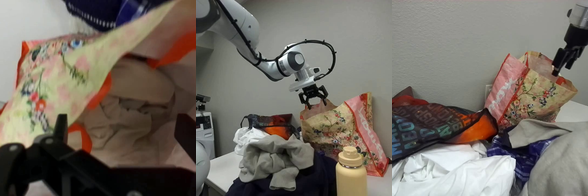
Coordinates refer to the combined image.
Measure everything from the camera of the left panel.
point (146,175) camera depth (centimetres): 9.1
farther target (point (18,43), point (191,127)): point (18,43)
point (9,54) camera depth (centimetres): 59.2
